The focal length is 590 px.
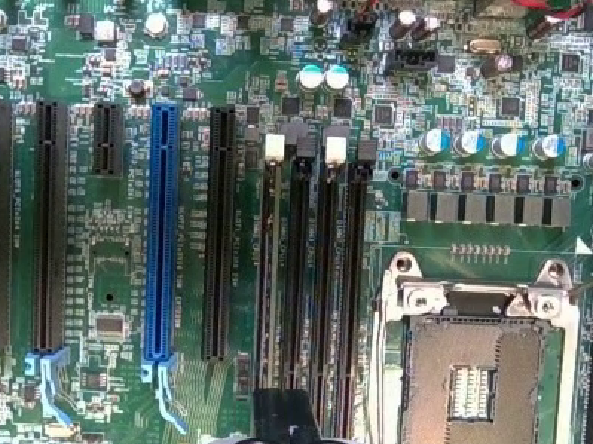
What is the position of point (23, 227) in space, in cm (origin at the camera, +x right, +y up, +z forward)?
(-10.0, -0.2, 20.5)

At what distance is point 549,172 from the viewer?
22.3 centimetres

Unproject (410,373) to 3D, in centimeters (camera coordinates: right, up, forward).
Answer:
(4.2, -5.6, 21.9)

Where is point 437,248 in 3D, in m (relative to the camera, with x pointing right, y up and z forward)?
(0.051, -0.010, 0.220)

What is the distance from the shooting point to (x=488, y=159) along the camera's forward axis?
0.221 m

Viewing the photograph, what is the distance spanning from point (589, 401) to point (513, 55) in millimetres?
131

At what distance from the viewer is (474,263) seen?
0.726 feet

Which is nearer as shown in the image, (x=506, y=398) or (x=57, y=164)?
(x=57, y=164)

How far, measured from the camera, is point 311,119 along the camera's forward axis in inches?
8.46

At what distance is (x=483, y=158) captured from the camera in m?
0.221

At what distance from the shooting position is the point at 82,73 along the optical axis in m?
0.207

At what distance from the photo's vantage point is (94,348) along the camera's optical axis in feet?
0.687

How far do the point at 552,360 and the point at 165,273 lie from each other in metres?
0.146

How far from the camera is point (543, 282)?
0.224 meters

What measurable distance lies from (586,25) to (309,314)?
0.144 metres

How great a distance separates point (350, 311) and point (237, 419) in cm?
5.8

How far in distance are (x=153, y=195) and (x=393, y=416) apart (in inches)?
4.71

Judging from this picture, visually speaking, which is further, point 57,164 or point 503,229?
point 503,229

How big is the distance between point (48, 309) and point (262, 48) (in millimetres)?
122

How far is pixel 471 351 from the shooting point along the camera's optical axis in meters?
0.221
